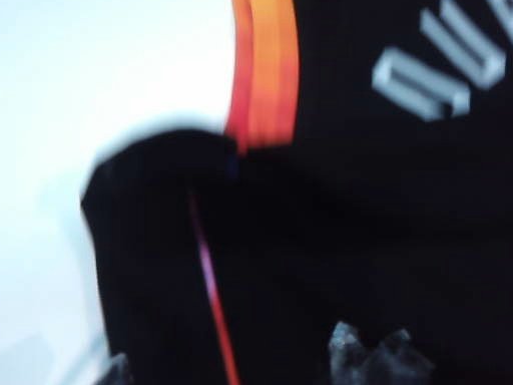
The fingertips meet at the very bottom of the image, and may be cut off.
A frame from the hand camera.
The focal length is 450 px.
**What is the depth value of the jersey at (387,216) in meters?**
0.171

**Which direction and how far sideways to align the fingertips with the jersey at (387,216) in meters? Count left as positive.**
-0.054

